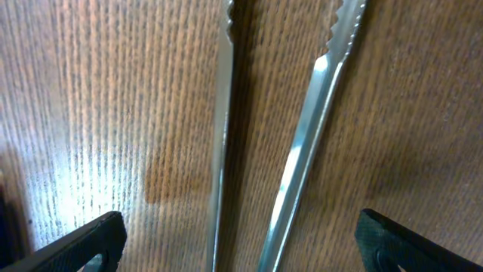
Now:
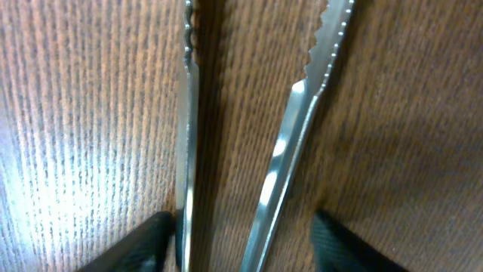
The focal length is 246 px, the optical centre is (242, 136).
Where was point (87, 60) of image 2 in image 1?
[134, 40]
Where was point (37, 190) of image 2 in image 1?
[81, 163]
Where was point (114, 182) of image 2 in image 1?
[151, 154]
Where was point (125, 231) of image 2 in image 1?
[159, 204]
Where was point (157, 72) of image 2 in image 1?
[195, 50]
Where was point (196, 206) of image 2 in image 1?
[226, 176]
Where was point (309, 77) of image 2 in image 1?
[331, 50]
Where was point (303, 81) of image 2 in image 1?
[326, 55]
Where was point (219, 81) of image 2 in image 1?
[250, 57]
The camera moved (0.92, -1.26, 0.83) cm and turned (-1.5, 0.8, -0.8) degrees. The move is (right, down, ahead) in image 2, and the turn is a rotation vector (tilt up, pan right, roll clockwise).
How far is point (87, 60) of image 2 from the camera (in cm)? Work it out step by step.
Match in image 1: (134, 40)
Lens distortion: small
With the camera's turn undone = (134, 40) rotated by (1.5, -0.8, 0.8) degrees = (130, 30)
Disparity in x = 130 - 87 = 43 px
Pixels from centre = 130 - 242 = -112 px
Depth = (focal length · move right - pixels from centre · move ahead) / disparity = (246 · 0.92 - (-112) · 0.83) / 43 = (226.32 - (-92.96)) / 43 = 319.28 / 43 = 7.4 cm
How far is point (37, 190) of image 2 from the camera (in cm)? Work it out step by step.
Match in image 1: (81, 163)
Lens distortion: small
With the camera's turn undone = (81, 163) rotated by (1.5, -0.8, 0.8) degrees = (76, 154)
Disparity in x = 76 - 37 = 39 px
Pixels from centre = 76 - 242 = -166 px
Depth = (focal length · move right - pixels from centre · move ahead) / disparity = (246 · 0.92 - (-166) · 0.83) / 39 = (226.32 - (-137.78)) / 39 = 364.1 / 39 = 9.3 cm
